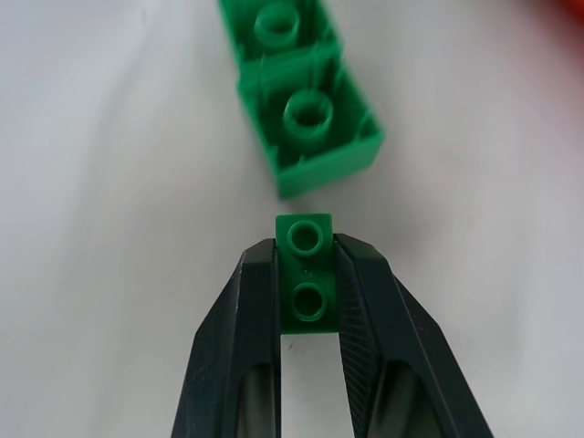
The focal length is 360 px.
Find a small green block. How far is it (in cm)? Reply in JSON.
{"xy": [307, 264], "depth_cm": 9.5}
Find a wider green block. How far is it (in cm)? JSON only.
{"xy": [307, 119], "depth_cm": 11.2}
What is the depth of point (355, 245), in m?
0.085
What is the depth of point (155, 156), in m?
0.129
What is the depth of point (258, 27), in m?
0.107
